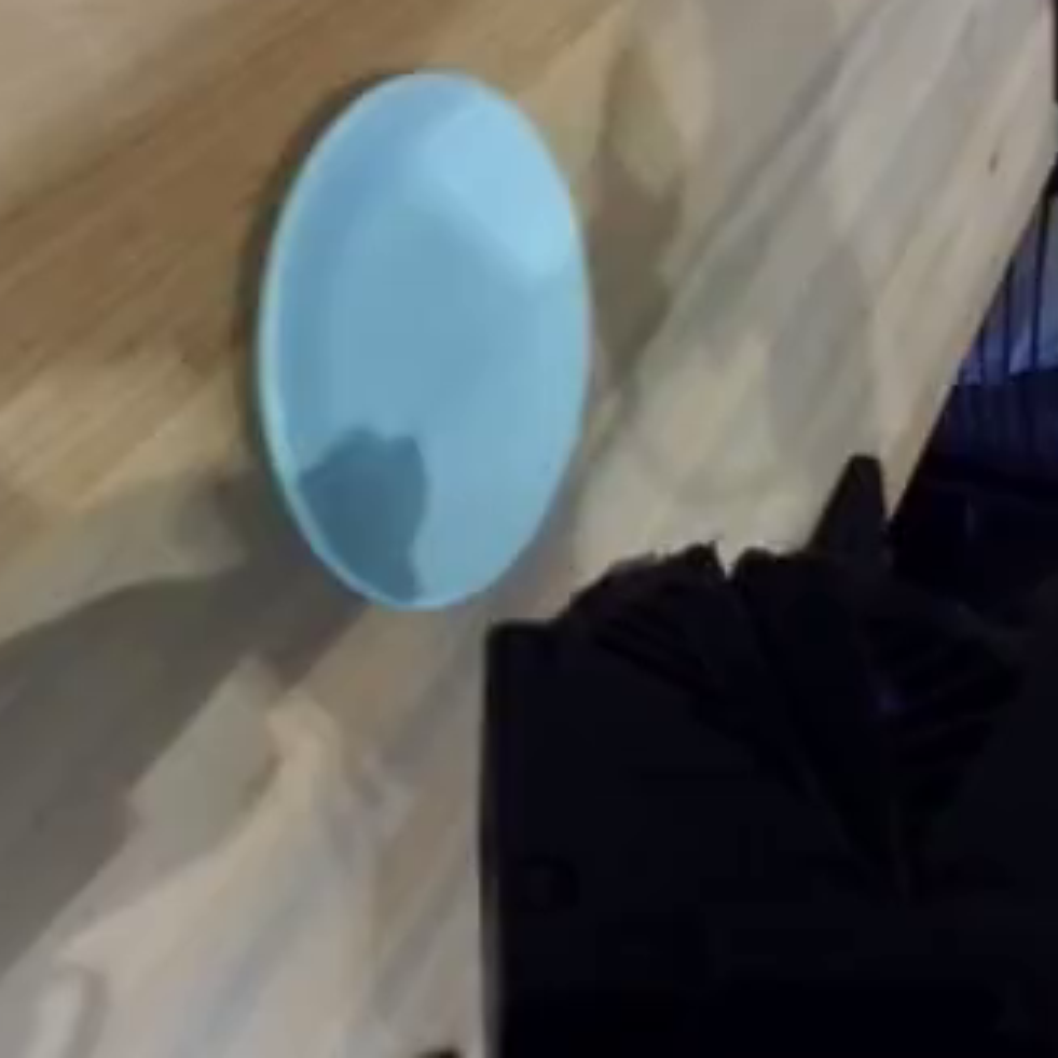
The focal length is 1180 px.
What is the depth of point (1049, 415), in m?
1.336
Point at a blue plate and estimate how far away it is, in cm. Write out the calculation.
Pixel: (425, 270)
Opposite edges: (423, 76), (423, 606)
Span in pixels = 606 - 76 = 530 px
Actual span ≈ 11.2 cm
Distance = focal length · actual span / span in pixels = 1180 · 11.2 / 530 = 24.9 cm
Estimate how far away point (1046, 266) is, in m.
1.258
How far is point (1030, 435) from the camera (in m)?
1.366
